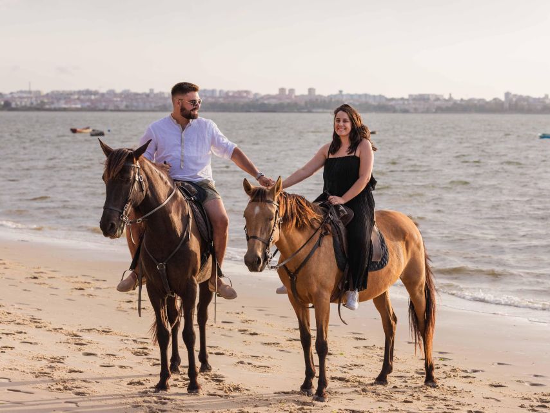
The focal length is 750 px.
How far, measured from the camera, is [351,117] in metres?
7.05

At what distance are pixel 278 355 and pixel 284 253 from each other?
2271mm

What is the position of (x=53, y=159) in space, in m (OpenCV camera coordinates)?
(-15.09, -3.23, 51.12)

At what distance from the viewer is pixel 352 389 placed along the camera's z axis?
7.34 metres

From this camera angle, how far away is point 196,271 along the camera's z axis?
6.84 m

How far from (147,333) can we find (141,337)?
6.2 inches

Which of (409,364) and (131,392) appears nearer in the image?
(131,392)

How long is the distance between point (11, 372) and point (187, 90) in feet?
10.1

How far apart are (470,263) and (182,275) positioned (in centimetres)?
1111

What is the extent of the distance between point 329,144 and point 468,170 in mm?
39806

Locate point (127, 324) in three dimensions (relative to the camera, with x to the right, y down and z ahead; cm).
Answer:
(-188, 150, 952)

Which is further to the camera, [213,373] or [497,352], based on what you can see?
[497,352]

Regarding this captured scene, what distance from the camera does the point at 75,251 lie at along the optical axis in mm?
16014

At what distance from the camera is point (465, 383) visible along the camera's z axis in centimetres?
788

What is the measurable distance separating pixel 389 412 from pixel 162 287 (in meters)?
2.31

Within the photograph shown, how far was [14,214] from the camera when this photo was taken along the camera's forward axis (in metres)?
23.4

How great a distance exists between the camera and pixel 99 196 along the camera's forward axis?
29.1 meters

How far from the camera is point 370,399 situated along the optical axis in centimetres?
704

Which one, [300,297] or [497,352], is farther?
[497,352]

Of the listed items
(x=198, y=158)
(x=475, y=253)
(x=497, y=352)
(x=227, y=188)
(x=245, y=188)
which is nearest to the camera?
(x=245, y=188)

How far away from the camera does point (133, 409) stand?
6.21 metres

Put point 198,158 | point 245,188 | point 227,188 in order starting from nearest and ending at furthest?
point 245,188 → point 198,158 → point 227,188

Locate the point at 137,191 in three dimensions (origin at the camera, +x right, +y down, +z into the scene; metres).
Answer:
(-1.14, -0.12, 6.23)
